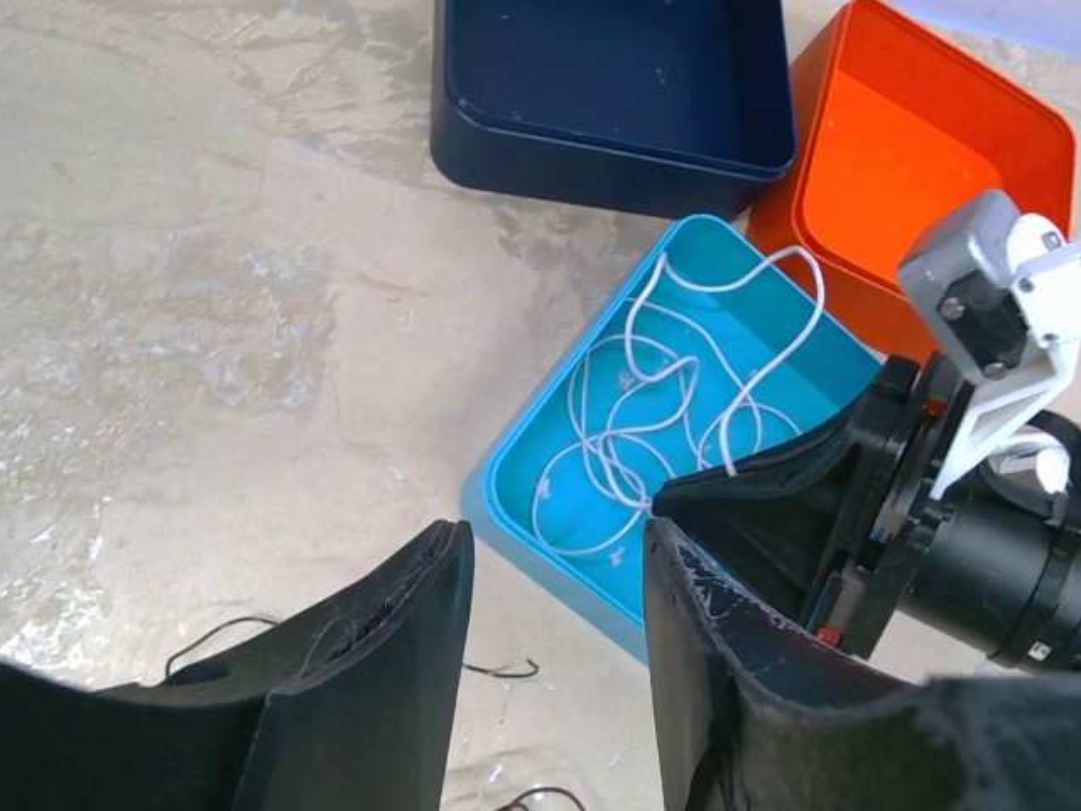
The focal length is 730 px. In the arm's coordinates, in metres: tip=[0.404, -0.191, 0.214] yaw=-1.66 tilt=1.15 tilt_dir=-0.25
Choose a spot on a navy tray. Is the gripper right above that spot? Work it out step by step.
Navy tray: pixel (615, 100)
Going straight down, the gripper lands at: (428, 586)
Offset right in the image ~ 0.086 m
Offset up in the image ~ 0.275 m
Image right, in the arm's axes = (cos(yaw), sin(yaw)) = (cos(-1.66), sin(-1.66)) = (-0.089, -0.996)
Image up, in the arm's axes = (-sin(yaw), cos(yaw)) = (0.996, -0.089)
Move = offset right * image right + offset up * image up = 0.086 * (-0.089, -0.996) + 0.275 * (0.996, -0.089) = (0.266, -0.110) m
Goal = tip + move = (0.404, -0.191) + (0.266, -0.110) = (0.670, -0.301) m
Length of the move = sqrt(0.266**2 + (-0.110)**2) = 0.288 m
Lined up (within 0.02 m)? 0.288 >= 0.02, so no
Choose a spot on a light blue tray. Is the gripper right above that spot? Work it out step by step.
Light blue tray: pixel (754, 316)
Going straight down, the gripper lands at: (428, 586)
Offset right in the image ~ 0.164 m
Offset up in the image ~ 0.146 m
Image right, in the arm's axes = (cos(yaw), sin(yaw)) = (cos(-1.66), sin(-1.66)) = (-0.089, -0.996)
Image up, in the arm's axes = (-sin(yaw), cos(yaw)) = (0.996, -0.089)
Move = offset right * image right + offset up * image up = 0.164 * (-0.089, -0.996) + 0.146 * (0.996, -0.089) = (0.131, -0.176) m
Goal = tip + move = (0.404, -0.191) + (0.131, -0.176) = (0.535, -0.367) m
Length of the move = sqrt(0.131**2 + (-0.176)**2) = 0.219 m
Lined up (within 0.02 m)? 0.219 >= 0.02, so no
